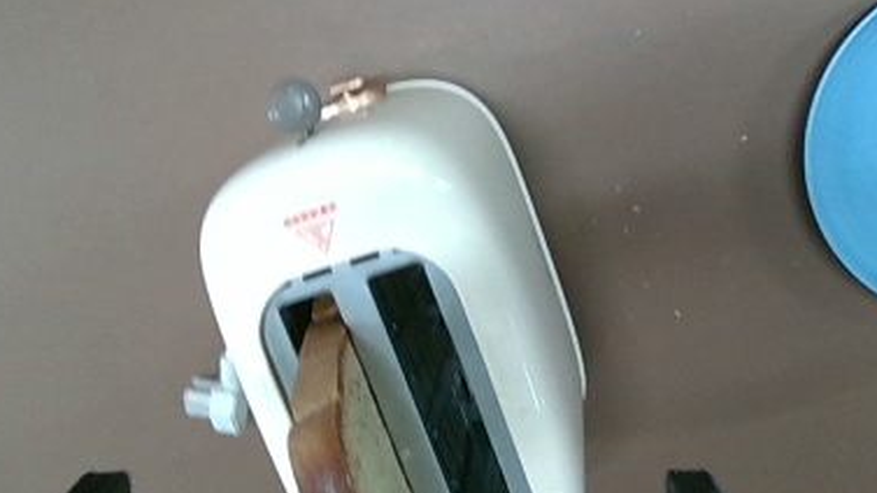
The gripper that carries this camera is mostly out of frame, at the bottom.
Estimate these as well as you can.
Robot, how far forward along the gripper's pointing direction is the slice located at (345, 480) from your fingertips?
0.151 m.
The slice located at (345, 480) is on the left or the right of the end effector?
Left, that's it.
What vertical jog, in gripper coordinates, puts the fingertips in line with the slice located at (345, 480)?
It's 0.070 m down in the gripper's frame.
